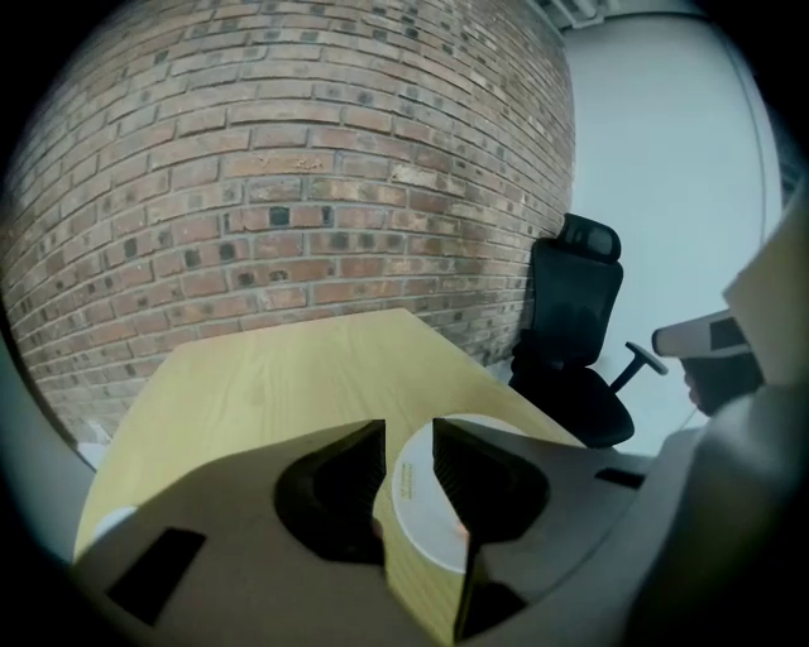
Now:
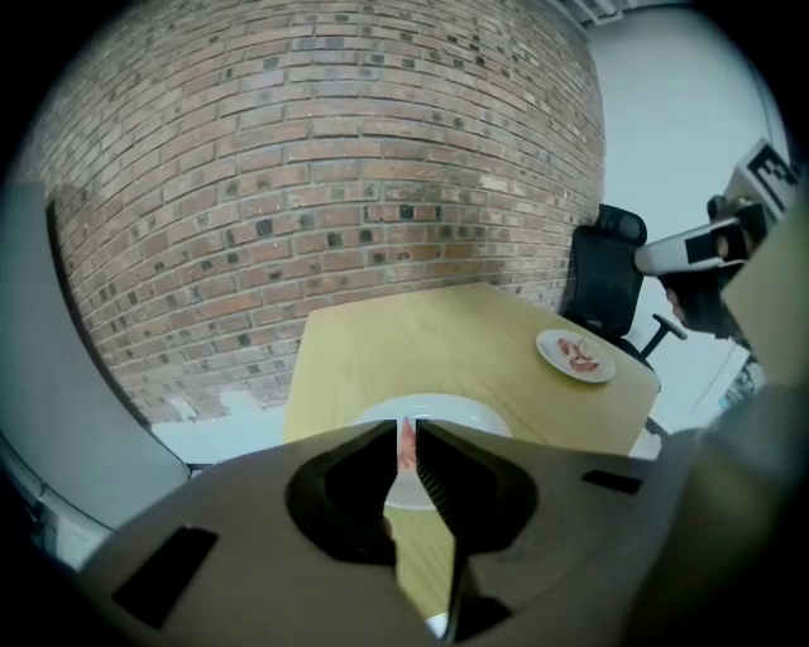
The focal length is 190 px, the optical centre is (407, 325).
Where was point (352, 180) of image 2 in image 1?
[211, 182]
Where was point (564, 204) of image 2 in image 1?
[521, 210]
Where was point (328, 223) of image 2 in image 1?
[185, 238]
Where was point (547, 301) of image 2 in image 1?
[499, 327]
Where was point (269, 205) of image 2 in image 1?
[134, 222]
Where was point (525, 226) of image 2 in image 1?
[464, 236]
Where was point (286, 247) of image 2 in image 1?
[148, 269]
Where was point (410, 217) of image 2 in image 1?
[284, 224]
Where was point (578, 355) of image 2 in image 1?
hidden
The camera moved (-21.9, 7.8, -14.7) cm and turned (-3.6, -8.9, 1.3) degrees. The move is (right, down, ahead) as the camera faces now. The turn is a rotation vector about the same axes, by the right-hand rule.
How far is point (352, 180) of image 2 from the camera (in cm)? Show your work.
Same point in image 1: (211, 182)
Lens distortion: too large to triangulate
Depth by eye ≈ 40.7 cm
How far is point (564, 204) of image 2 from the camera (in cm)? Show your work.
Same point in image 1: (521, 210)
Lens distortion: too large to triangulate
Depth by eye ≈ 66.4 cm
